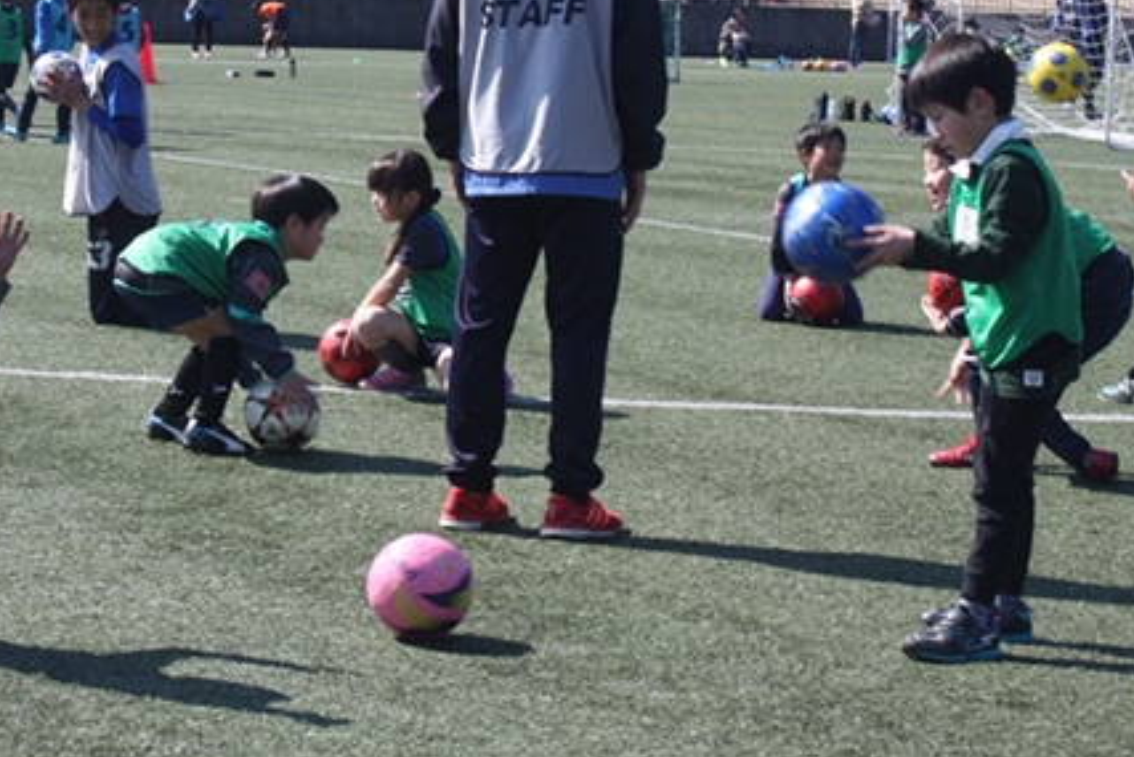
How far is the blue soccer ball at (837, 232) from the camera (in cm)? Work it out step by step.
Endpoints: (849, 183), (808, 275)
True span ≈ 26.9 cm
Span in the image = √((849 - 808)² + (275 - 183)²) = 101 px
Focal length ≈ 2240 px
Distance = focal length × true span / span in the image = 2240 × 26.9 / 101 = 596.6 cm
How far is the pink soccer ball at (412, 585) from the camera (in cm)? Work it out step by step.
Endpoints: (365, 584), (473, 584)
True span ≈ 27.3 cm
Span in the image = 473 - 365 = 108 px
Distance = focal length × true span / span in the image = 2240 × 27.3 / 108 = 566.2 cm
